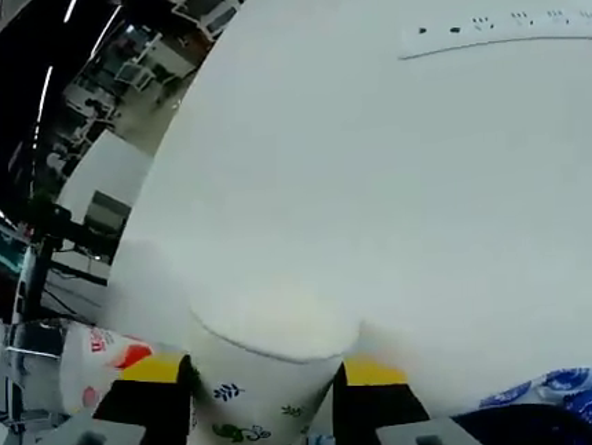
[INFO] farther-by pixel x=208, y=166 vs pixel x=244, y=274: 11 cm.
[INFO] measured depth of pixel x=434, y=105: 18 cm.
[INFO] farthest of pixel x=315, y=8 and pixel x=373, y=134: Pixel x=315, y=8.
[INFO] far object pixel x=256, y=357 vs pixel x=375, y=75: Pixel x=375, y=75.
